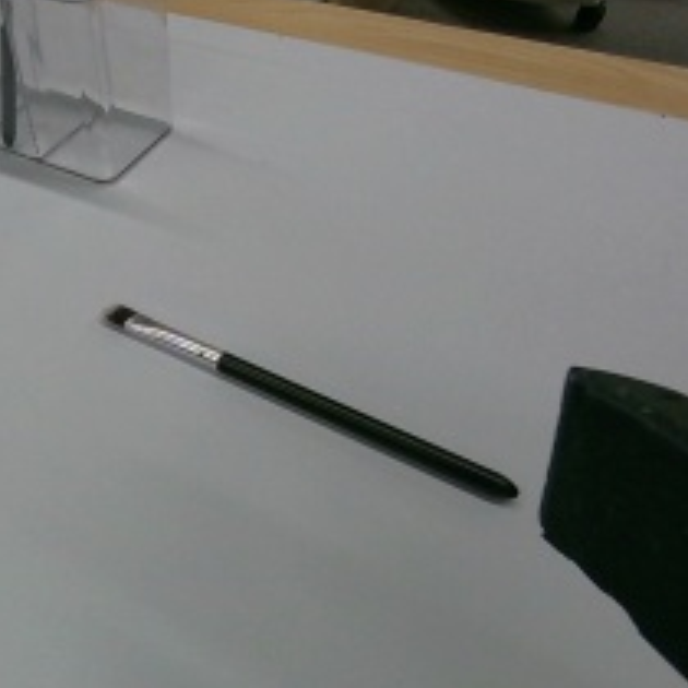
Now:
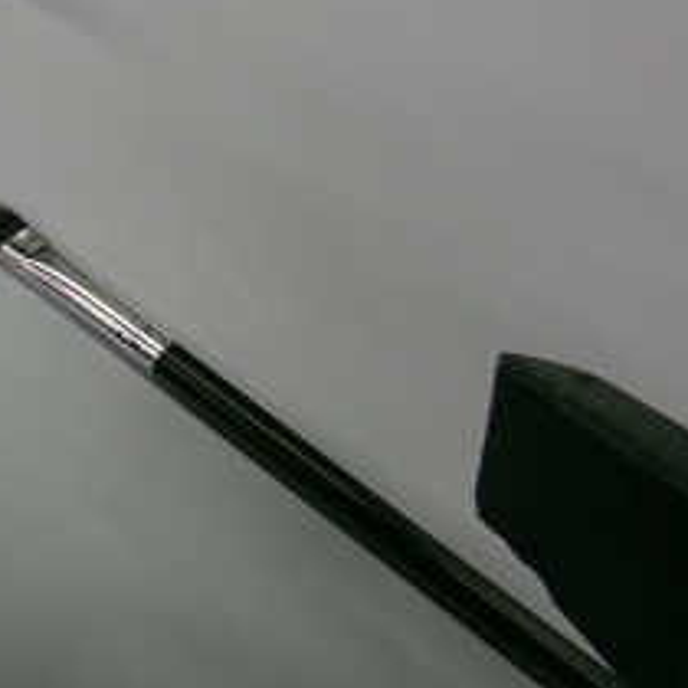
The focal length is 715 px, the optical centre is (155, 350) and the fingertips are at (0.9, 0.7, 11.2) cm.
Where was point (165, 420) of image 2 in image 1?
[228, 397]
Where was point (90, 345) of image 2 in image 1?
[175, 364]
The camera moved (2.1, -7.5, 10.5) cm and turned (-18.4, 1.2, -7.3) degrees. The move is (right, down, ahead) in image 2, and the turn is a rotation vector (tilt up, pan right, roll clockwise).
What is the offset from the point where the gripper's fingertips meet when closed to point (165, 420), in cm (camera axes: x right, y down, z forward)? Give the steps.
Same point in image 1: (228, 397)
Lens distortion: small
With the camera's turn undone = (228, 397) rotated by (18.4, -1.2, 7.3) degrees = (223, 172)
Shift in y = 172 - 420 = -248 px
Pixels from centre = 172 - 350 = -178 px
Depth = (focal length × move down - pixels from centre × move ahead) / shift = (715 × (-7.5) - (-178) × 10.5) / (-248) = (-5362.5 - (-1869)) / (-248) = -3493.5 / (-248) = 14.1 cm
Right of the camera = (x - centre x) × depth / focal length = (165 - 155) × 14.1 / 715 = 0.2 cm
Down from the camera = (y - centre y) × depth / focal length = (420 - 350) × 14.1 / 715 = 1.4 cm
Offset = (right, down, depth) - fingertips = (0.2, 1.4, 14.1) - (0.9, 0.7, 11.2) = (-0.7, 0.7, 2.9) cm
Between the fingers? no
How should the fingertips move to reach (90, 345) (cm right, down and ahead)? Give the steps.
Same point in image 1: (175, 364)
Lens distortion: small
With the camera's turn undone = (175, 364) rotated by (18.4, -1.2, 7.3) degrees = (174, 130)
Shift in y = 130 - 345 = -215 px
Pixels from centre = 130 - 350 = -220 px
Depth = (focal length × move down - pixels from centre × move ahead) / shift = (715 × (-7.5) - (-220) × 10.5) / (-215) = (-5362.5 - (-2310)) / (-215) = -3052.5 / (-215) = 14.2 cm
Right of the camera = (x - centre x) × depth / focal length = (90 - 155) × 14.2 / 715 = -1.3 cm
Down from the camera = (y - centre y) × depth / focal length = (345 - 350) × 14.2 / 715 = -0.1 cm
Offset = (right, down, depth) - fingertips = (-1.3, -0.1, 14.2) - (0.9, 0.7, 11.2) = (-2.2, -0.8, 3.0) cm
Between the fingers? no
